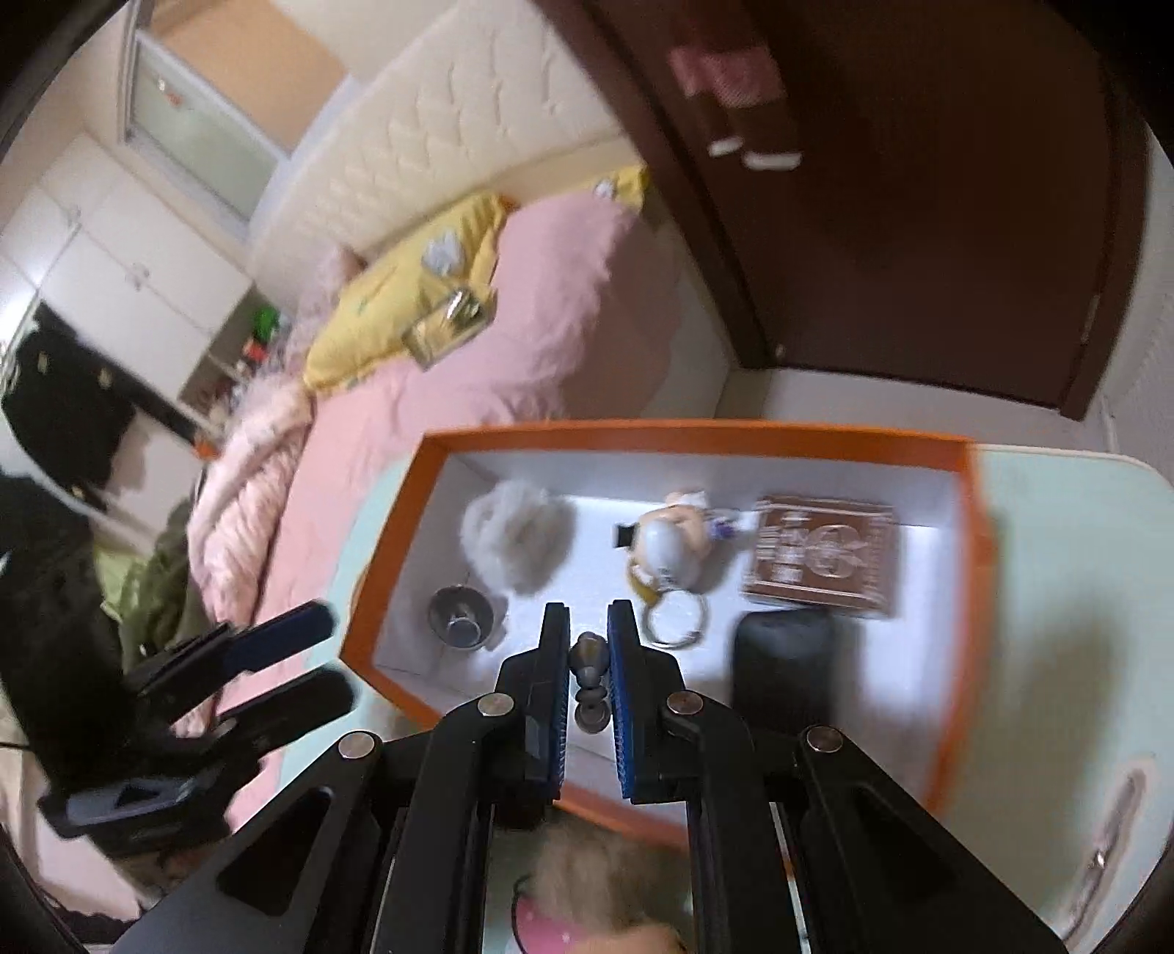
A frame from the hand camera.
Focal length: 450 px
To look directly at the box at x=910, y=667, should a person facing the camera head-on turn left or right? -> left
Should the camera swing left or right to carry the box at x=910, y=667 away from the centre of the view? -> left
